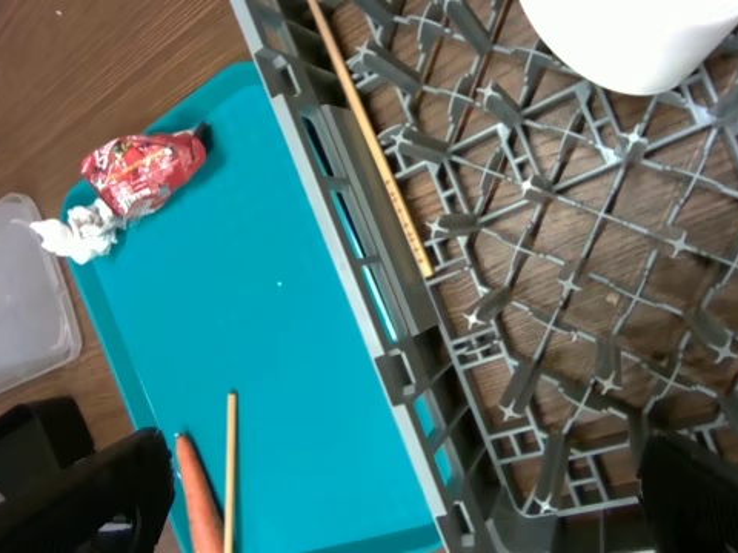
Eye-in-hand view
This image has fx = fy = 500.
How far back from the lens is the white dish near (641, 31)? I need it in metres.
Around 0.207 m.
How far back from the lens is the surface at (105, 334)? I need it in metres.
Around 0.514 m.
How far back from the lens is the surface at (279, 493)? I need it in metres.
Around 0.451 m.
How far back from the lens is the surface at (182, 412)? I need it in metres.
Around 0.492 m.
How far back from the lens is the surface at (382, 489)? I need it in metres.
Around 0.404 m.
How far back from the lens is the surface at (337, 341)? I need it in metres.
Around 0.406 m.
